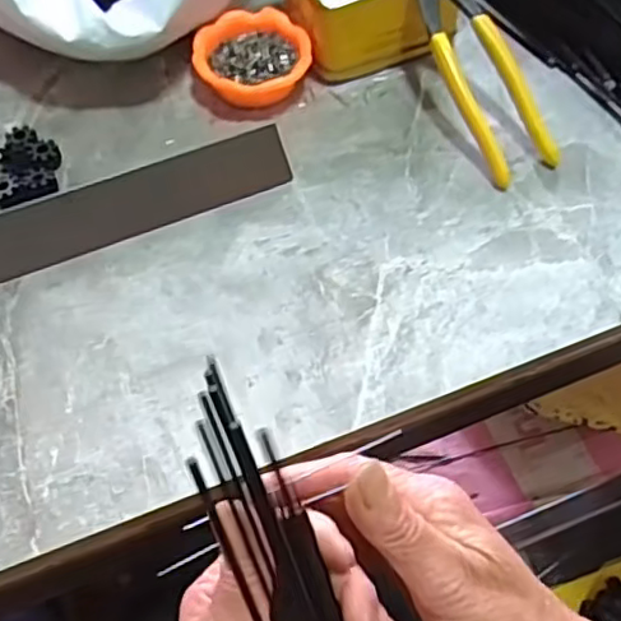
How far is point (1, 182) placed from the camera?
18.48 inches

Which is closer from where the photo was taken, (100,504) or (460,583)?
(460,583)

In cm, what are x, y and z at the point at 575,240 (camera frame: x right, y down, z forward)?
(16.3, -4.3, 46.0)

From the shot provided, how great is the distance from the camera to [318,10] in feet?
1.68

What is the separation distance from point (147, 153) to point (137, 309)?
12.4 cm

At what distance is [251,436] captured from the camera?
38.6cm

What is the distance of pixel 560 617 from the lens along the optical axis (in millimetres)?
309

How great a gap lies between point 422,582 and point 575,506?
87.8 cm

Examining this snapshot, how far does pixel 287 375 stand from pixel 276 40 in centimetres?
26.4

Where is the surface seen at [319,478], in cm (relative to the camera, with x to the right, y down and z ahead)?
(0.4, 7.4, 32.9)

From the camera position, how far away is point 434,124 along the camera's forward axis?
51.8cm

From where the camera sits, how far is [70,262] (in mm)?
451

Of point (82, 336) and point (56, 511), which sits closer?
point (56, 511)

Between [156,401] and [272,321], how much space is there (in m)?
0.08

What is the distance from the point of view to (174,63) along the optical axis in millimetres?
552

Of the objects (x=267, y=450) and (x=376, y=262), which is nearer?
(x=267, y=450)

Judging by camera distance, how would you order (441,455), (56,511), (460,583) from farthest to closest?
1. (441,455)
2. (56,511)
3. (460,583)

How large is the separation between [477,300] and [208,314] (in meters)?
0.15

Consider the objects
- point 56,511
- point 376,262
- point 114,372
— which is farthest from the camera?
point 376,262

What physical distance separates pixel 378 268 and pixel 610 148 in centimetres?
19.0

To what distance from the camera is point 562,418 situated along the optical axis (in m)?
1.21

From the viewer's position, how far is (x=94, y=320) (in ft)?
1.41

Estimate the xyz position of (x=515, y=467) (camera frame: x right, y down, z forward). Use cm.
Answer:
(33.7, 25.7, 121.4)
